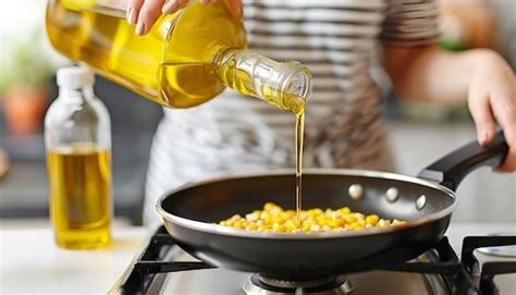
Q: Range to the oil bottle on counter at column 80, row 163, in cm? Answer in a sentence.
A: In camera coordinates, the oil bottle on counter at column 80, row 163 has a depth of 137.6 cm.
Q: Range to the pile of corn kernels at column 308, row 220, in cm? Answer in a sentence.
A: In camera coordinates, the pile of corn kernels at column 308, row 220 has a depth of 127.0 cm.
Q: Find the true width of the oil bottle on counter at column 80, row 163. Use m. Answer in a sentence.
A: The oil bottle on counter at column 80, row 163 measures 0.070 m across.
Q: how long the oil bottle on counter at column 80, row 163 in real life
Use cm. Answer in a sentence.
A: Measured along its longest side, the oil bottle on counter at column 80, row 163 is about 19.9 cm.
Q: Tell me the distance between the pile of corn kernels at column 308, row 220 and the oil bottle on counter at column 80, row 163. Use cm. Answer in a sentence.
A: Taking depth into account, the pile of corn kernels at column 308, row 220 and the oil bottle on counter at column 80, row 163 are 27.4 cm apart.
